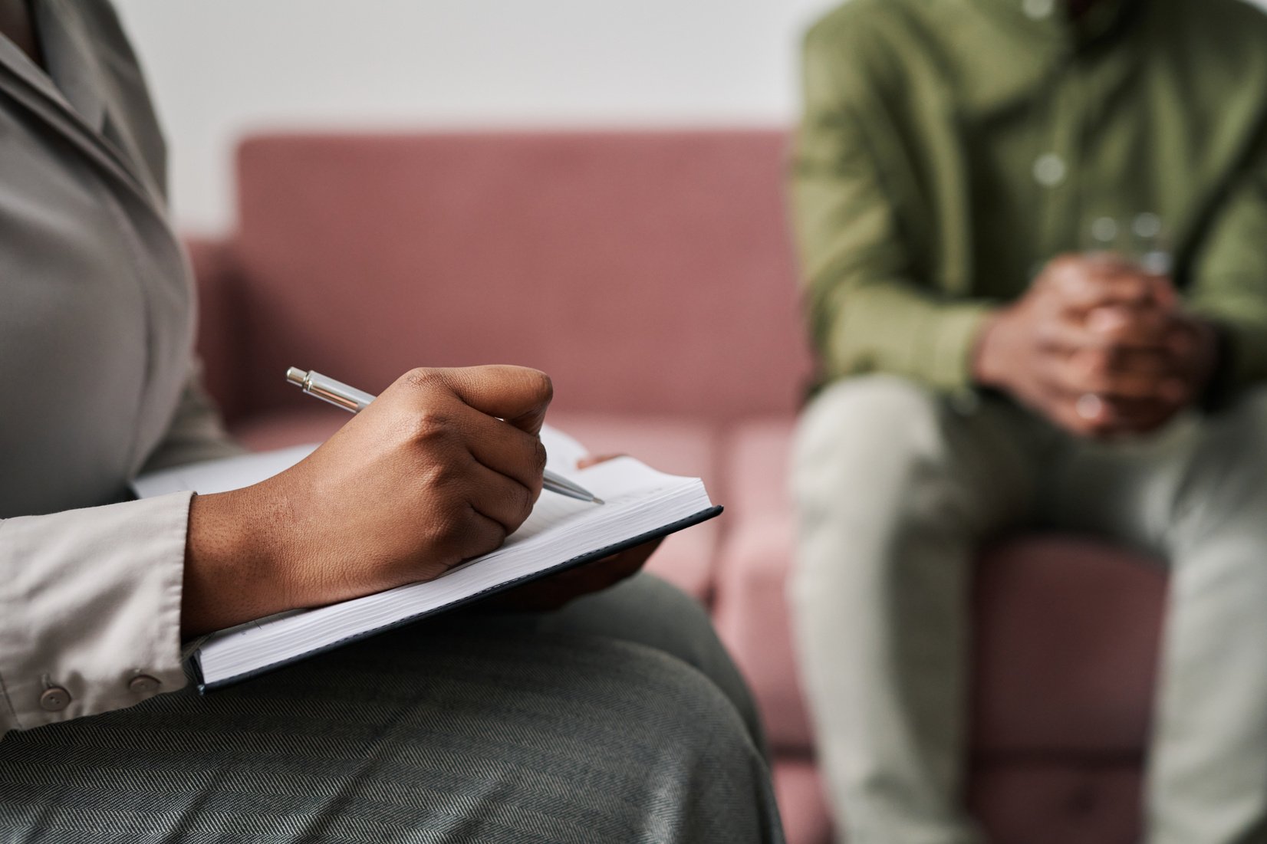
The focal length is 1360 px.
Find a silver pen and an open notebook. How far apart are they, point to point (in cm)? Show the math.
Silver pen: at (363, 399), depth ~ 52.6 cm
Open notebook: at (462, 584), depth ~ 49.2 cm
Offset across the image ~ 8.0 cm
Depth offset = 52.6 - 49.2 = 3.4 cm
Straight-line distance = sqrt(offset across the image**2 + depth offset**2) = sqrt(8.0**2 + 3.4**2) = 8.7 cm
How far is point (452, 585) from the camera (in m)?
0.493
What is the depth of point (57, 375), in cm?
54.1
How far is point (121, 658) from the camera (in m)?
0.488
